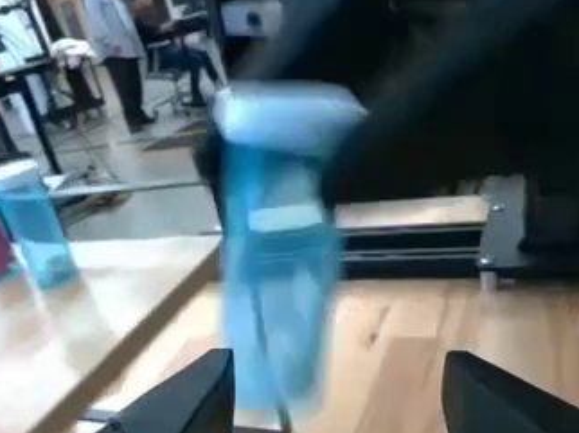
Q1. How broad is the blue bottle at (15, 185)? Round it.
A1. 0.02 m

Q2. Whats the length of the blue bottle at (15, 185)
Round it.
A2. 0.07 m

